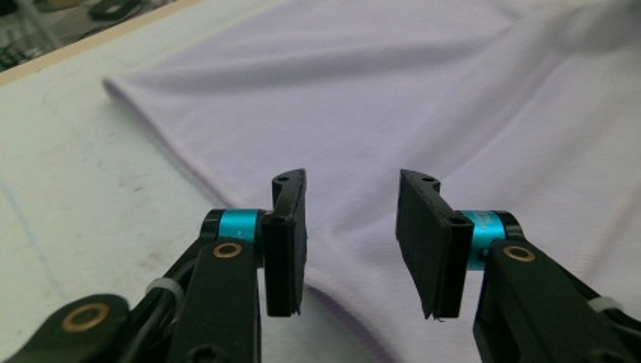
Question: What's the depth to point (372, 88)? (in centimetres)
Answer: approximately 25.6 cm

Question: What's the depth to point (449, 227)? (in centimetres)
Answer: approximately 7.4 cm

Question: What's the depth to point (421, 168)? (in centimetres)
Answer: approximately 20.3 cm

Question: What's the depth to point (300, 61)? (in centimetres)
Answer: approximately 28.5 cm

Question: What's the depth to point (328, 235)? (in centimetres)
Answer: approximately 17.8 cm

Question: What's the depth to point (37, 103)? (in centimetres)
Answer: approximately 27.4 cm

